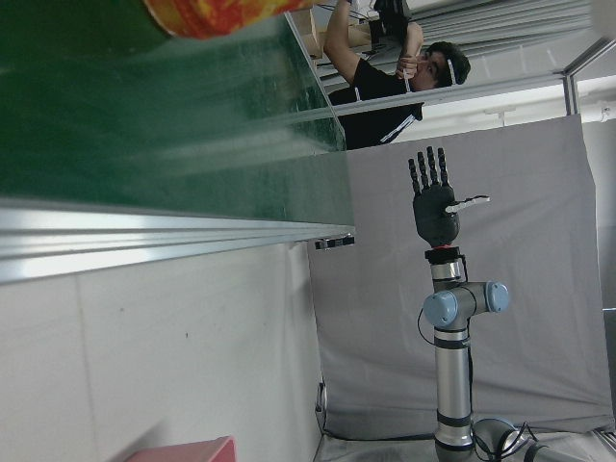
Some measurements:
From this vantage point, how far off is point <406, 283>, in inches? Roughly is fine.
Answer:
Approximately 58in
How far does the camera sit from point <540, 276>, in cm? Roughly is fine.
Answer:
Approximately 143cm
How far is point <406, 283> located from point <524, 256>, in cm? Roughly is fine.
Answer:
Approximately 38cm
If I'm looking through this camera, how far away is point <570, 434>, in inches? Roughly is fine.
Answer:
Approximately 55in
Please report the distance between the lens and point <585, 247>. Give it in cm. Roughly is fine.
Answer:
Approximately 141cm
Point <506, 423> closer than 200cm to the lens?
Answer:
Yes
